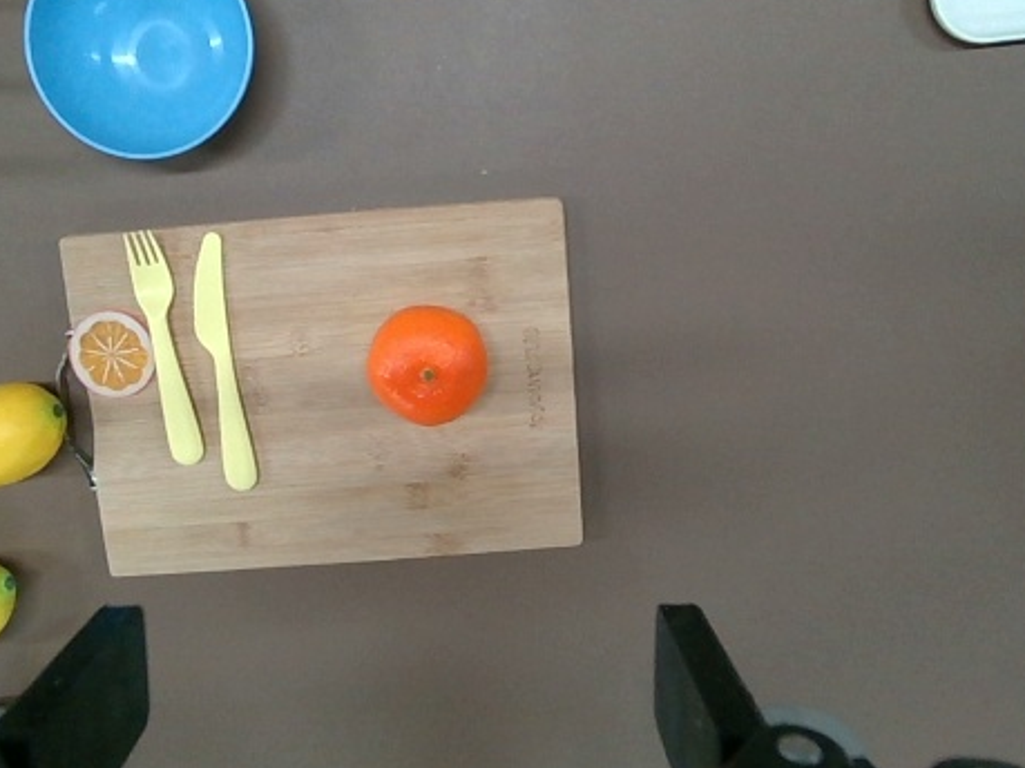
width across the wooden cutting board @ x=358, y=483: 32.4 cm
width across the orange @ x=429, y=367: 7.1 cm
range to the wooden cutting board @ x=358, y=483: 58.9 cm
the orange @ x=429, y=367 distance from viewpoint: 51.8 cm
